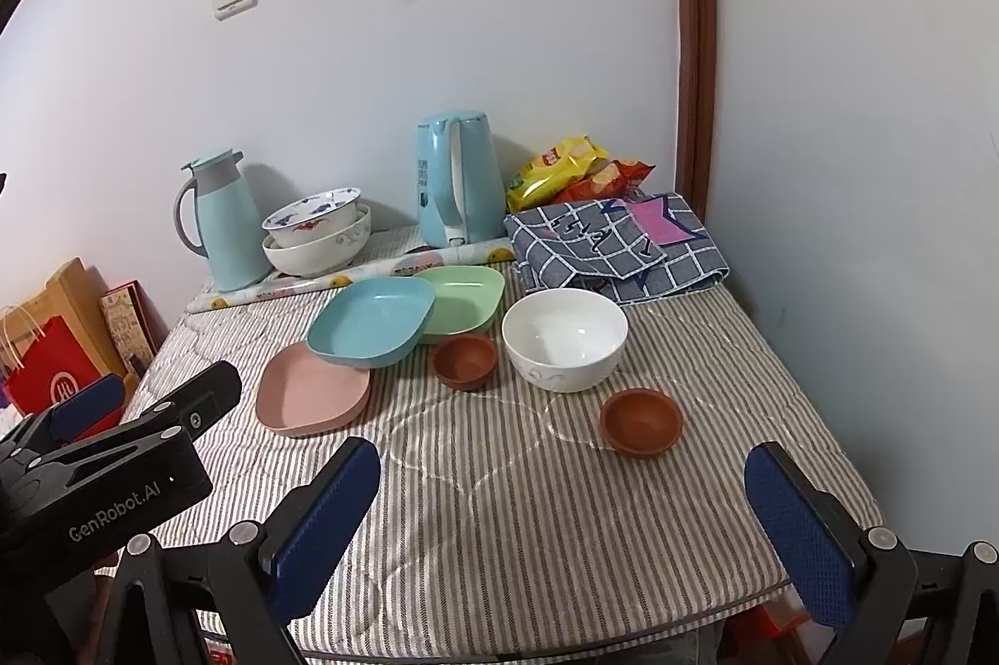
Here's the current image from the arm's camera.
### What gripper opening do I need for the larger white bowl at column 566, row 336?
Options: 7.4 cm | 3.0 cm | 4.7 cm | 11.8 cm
11.8 cm

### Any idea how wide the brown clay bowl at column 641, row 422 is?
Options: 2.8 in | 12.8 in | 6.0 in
2.8 in

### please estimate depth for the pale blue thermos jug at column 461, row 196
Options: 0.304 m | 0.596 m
0.596 m

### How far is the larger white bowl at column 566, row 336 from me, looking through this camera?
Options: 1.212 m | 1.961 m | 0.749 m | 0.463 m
0.463 m

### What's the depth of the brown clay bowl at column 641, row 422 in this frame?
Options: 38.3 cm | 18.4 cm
38.3 cm

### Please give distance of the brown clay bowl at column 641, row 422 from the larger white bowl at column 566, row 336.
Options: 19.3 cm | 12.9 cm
12.9 cm

